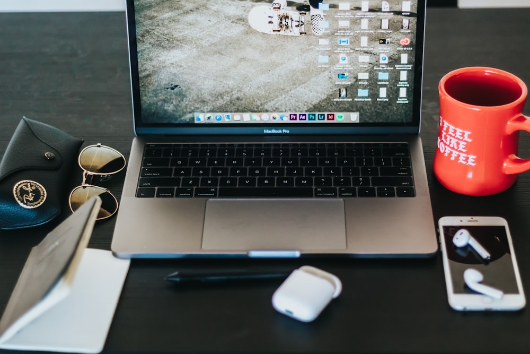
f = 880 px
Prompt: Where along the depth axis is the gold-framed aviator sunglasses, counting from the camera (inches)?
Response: 36.0

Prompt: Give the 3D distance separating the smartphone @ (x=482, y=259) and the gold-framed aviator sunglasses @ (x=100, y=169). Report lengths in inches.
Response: 15.6

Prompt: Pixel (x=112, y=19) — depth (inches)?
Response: 47.1

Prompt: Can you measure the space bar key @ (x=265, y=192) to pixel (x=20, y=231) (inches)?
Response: 9.5

